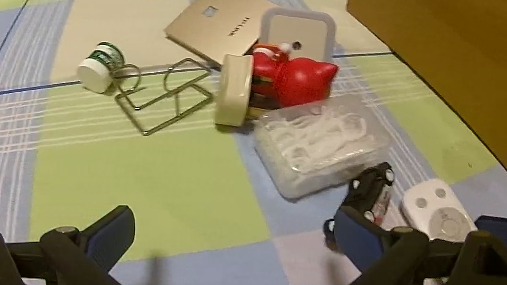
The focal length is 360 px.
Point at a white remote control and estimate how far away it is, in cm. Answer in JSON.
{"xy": [432, 208], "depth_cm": 20.1}
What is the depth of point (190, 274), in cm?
18.1
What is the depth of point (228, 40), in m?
0.32
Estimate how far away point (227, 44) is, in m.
0.32
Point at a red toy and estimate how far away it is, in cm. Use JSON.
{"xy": [292, 81], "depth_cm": 25.4}
